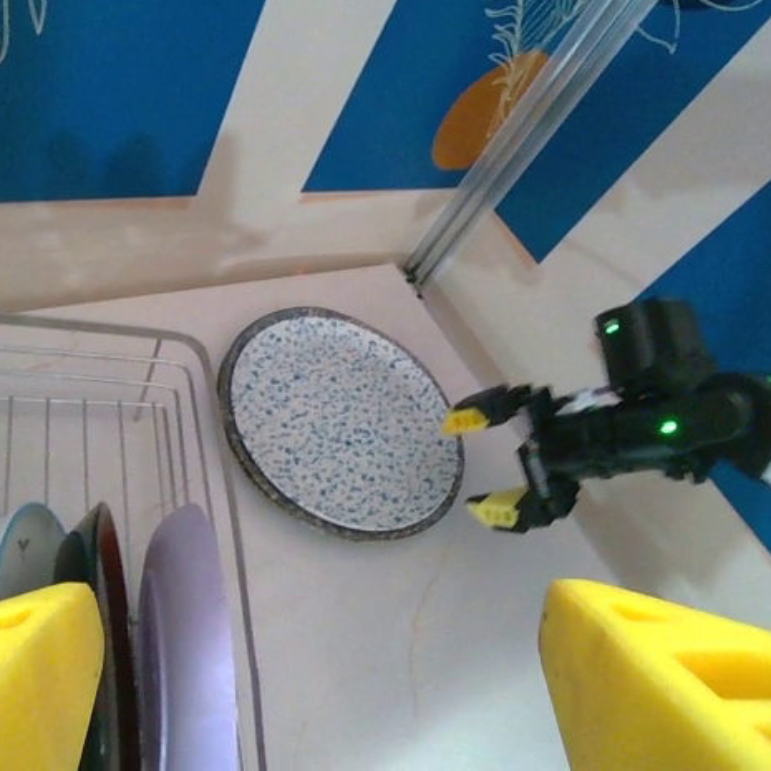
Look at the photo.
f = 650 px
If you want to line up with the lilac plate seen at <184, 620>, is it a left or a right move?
left
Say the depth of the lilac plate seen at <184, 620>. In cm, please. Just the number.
32.5
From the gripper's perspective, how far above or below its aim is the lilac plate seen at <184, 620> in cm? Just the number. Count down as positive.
+18.1
